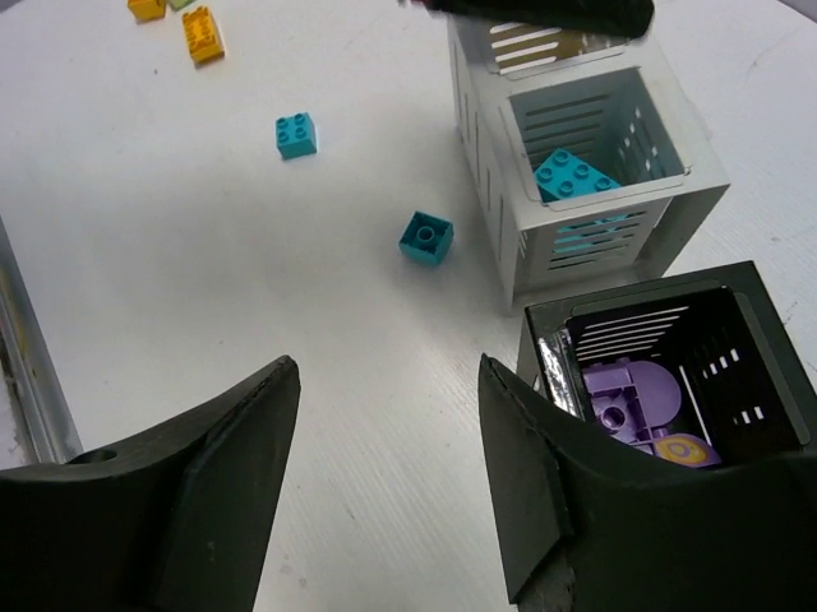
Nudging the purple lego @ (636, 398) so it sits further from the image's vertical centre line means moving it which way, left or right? Right.
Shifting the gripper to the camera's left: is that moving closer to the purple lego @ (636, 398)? No.
